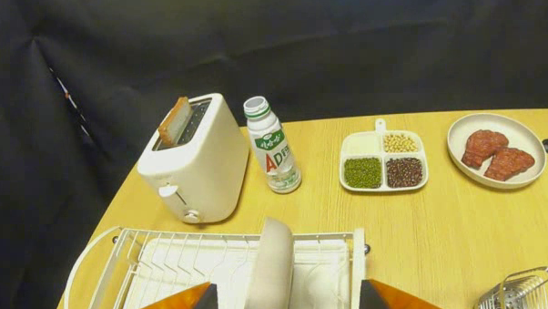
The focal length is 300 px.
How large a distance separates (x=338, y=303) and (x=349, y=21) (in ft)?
2.10

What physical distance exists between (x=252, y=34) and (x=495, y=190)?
0.63 meters

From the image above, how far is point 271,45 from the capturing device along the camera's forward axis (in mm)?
667

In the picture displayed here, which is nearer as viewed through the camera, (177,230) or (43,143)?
(177,230)

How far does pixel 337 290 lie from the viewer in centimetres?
34.0

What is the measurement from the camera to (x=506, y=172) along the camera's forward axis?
1.304 ft

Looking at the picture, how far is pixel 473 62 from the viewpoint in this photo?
620 mm

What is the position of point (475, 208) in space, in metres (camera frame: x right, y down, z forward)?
(0.321, 0.095, 0.391)

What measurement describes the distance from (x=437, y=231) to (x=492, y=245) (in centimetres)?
9.3

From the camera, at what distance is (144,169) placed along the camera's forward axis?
0.42 metres

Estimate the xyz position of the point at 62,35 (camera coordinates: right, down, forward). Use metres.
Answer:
(-0.601, -0.392, 0.612)

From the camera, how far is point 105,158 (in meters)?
0.89

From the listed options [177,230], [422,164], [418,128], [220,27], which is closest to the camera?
[422,164]

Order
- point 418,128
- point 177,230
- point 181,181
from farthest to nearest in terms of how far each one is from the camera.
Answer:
point 418,128, point 177,230, point 181,181

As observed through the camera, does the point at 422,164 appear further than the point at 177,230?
No

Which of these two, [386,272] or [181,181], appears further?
[181,181]

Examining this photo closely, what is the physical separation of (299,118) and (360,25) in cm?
33.1

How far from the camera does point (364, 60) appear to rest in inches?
26.48

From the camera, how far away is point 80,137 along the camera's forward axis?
2.608ft

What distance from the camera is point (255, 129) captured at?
43.5 cm

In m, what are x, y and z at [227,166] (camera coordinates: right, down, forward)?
(-0.081, 0.023, 0.507)

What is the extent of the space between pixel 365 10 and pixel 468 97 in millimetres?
402

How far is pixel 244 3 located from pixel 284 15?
9.8 centimetres
